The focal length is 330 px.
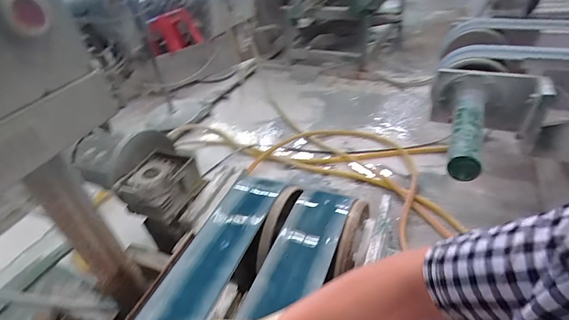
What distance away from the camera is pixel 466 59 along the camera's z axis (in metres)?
1.242

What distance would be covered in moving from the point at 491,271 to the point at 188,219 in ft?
2.019

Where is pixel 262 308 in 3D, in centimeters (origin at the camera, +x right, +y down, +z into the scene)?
(-3.6, 24.1, 53.9)

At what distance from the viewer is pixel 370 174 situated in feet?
6.270

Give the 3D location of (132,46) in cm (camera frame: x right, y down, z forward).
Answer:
(-89.5, -66.6, 195.0)

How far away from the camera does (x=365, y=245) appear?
0.666 m

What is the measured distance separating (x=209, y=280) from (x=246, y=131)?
1830 millimetres

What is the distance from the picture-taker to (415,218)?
160.3 centimetres

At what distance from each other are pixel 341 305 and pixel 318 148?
183.3 centimetres

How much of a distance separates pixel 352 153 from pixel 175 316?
1665 mm

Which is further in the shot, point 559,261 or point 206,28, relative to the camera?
point 206,28

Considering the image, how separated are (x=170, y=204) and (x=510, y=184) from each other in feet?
5.430

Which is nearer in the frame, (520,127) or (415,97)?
(520,127)

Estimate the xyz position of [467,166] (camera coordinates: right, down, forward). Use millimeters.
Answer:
(502, 18, 912)

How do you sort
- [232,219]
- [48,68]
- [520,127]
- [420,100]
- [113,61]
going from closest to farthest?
1. [48,68]
2. [232,219]
3. [520,127]
4. [113,61]
5. [420,100]

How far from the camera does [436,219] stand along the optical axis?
1.606 metres

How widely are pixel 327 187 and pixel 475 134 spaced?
3.150 feet

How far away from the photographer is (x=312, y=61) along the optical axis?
9.396 ft

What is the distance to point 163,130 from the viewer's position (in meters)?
2.513

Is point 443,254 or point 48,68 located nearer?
point 48,68

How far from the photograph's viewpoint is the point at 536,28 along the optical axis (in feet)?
4.378

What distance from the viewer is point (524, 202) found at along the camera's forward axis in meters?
1.529

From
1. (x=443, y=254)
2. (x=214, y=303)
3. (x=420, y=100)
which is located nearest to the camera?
(x=443, y=254)
